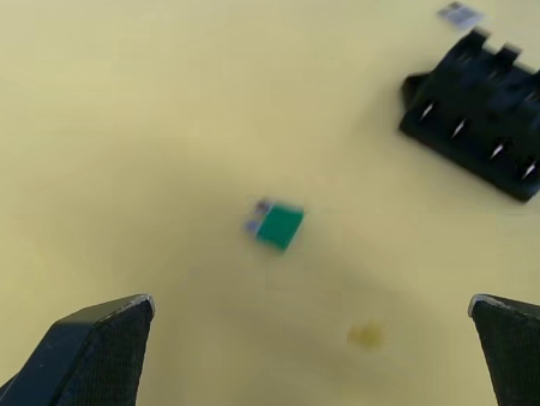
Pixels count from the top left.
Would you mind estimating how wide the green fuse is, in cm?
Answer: roughly 1.7 centimetres
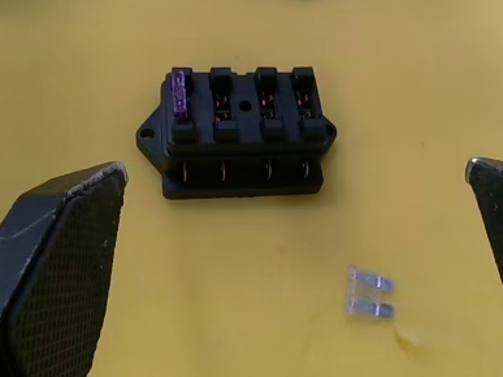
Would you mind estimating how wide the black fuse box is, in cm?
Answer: roughly 4.8 centimetres
